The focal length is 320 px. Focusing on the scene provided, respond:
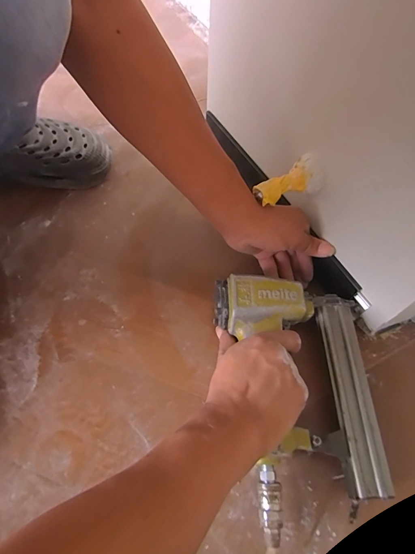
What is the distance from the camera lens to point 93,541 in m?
0.15

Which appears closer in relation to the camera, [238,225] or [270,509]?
[270,509]

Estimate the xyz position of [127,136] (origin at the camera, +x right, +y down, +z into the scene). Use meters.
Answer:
(-0.084, -0.149, 0.338)

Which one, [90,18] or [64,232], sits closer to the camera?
[90,18]

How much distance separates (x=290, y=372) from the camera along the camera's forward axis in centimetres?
30.6

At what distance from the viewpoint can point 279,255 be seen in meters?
0.44

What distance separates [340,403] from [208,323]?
176 mm

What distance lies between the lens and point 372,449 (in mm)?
322

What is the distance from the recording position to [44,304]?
42.7 centimetres

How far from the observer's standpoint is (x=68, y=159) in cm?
49.8

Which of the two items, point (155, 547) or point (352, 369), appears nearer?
point (155, 547)

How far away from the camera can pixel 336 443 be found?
1.060 feet

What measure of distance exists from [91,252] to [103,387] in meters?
0.20

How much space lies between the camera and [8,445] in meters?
0.34

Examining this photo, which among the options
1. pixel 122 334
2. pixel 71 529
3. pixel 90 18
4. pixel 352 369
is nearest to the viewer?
pixel 71 529

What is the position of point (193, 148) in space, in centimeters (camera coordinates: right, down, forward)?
(-1.5, -13.2, 32.9)

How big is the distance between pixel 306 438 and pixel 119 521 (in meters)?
0.22

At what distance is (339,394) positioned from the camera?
1.142ft

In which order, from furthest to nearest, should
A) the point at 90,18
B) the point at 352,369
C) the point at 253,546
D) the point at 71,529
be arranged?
1. the point at 352,369
2. the point at 253,546
3. the point at 90,18
4. the point at 71,529

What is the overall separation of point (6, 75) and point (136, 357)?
0.994ft

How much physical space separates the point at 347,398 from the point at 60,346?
1.124 ft

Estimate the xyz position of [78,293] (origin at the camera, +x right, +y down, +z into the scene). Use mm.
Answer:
(-177, 23, 438)

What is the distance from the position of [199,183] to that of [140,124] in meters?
0.08
